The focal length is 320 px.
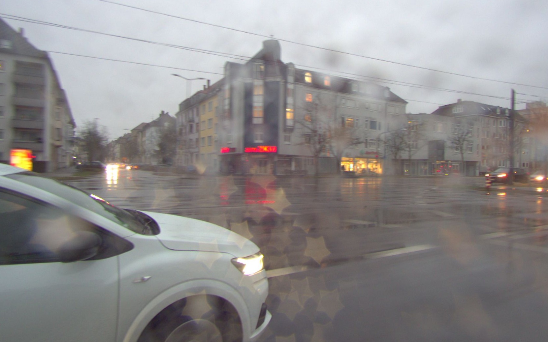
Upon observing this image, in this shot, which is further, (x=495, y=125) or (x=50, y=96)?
(x=495, y=125)

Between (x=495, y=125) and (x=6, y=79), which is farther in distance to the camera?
(x=495, y=125)

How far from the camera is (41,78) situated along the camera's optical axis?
39.9 meters

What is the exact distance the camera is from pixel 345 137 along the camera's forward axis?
57.1 meters

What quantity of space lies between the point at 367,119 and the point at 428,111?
11094 millimetres

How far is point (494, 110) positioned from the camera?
246ft

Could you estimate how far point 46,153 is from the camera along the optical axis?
42.9 metres

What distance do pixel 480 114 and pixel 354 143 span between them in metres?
34.7

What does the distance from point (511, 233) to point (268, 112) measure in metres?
41.1

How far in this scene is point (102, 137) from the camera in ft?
179

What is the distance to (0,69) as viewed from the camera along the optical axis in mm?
38287

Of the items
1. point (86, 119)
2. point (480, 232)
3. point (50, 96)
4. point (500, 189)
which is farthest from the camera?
point (86, 119)

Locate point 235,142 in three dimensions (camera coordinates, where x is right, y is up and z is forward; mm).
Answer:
(-5735, 4030, 47859)

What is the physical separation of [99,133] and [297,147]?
111 feet

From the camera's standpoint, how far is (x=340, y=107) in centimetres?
5582

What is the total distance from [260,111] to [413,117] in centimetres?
3049

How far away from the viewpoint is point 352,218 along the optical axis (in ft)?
29.0

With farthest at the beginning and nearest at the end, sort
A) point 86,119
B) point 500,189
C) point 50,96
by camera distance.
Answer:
point 86,119 > point 50,96 > point 500,189

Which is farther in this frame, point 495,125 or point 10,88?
point 495,125

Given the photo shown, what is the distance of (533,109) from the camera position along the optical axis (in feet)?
101

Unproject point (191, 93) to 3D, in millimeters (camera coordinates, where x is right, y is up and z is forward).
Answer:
(-7875, 7108, 30844)

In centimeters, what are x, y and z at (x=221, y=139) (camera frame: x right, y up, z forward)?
(-859, 500, 5273)

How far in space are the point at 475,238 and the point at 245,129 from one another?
1677 inches
